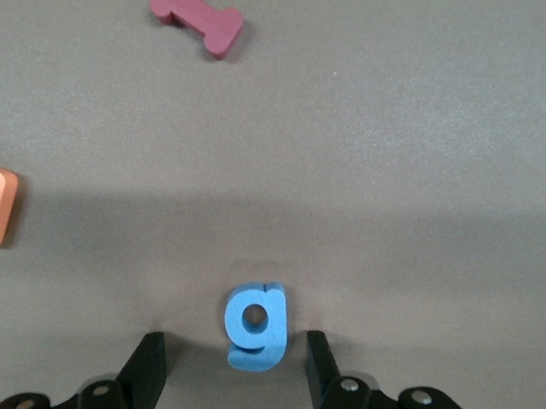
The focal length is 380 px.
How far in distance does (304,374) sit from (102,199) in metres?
0.11

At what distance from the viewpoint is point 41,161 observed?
0.14 m

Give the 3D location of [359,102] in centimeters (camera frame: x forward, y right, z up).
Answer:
(14.6, 3.3, 3.9)

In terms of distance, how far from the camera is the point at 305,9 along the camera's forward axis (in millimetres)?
143

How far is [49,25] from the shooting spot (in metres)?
0.14

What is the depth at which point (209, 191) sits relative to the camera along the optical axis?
0.15 metres

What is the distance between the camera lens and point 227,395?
153mm

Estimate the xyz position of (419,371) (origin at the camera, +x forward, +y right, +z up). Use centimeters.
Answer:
(15.5, 6.0, -6.8)

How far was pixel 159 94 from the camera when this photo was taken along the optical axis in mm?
144

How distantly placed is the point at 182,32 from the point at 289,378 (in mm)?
142

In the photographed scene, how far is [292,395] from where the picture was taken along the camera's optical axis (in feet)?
0.51

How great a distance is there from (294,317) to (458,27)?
0.13 m

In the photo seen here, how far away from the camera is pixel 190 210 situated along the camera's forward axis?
147 mm

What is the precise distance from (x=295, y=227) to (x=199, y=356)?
66 mm

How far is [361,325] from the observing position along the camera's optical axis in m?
0.15

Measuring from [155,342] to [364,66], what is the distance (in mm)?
132

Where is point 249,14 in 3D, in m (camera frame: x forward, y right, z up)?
(0.143, -0.009, 0.072)

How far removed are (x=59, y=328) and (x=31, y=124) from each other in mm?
82
